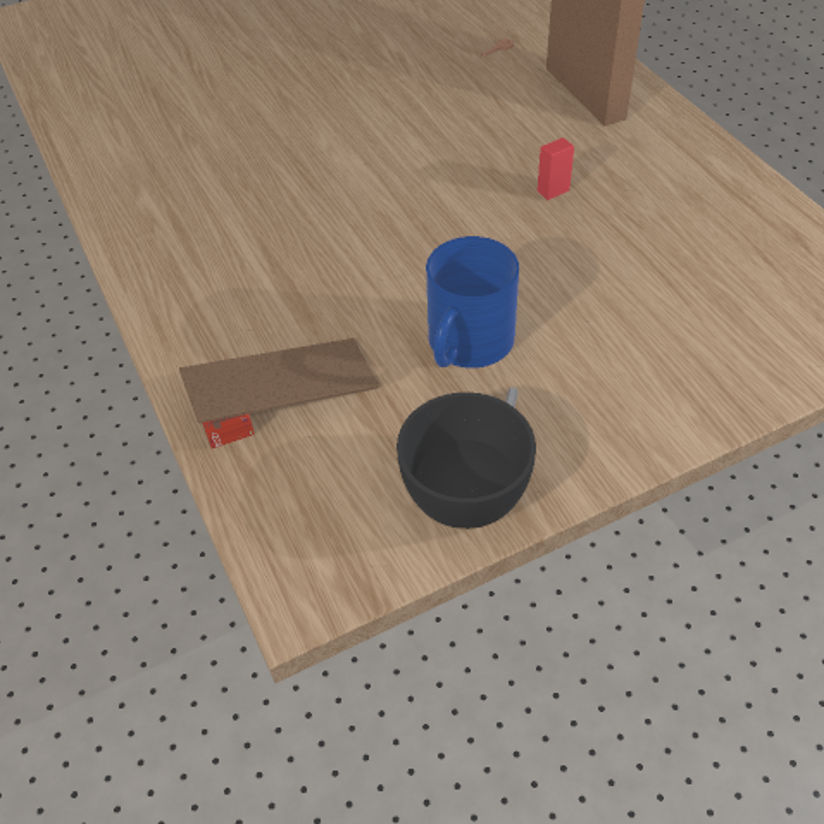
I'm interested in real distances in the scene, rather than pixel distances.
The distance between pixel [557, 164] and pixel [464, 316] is 11 inches.
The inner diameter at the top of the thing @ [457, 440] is 4 inches.
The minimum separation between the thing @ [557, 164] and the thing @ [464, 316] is 7 inches.
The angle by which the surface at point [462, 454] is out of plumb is 90°.
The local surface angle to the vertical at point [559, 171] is 0°.
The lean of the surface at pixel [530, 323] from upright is 90°.
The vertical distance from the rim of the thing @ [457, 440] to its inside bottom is 2 inches.
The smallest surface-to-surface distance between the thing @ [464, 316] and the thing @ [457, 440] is 2 inches.
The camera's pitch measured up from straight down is 40°.
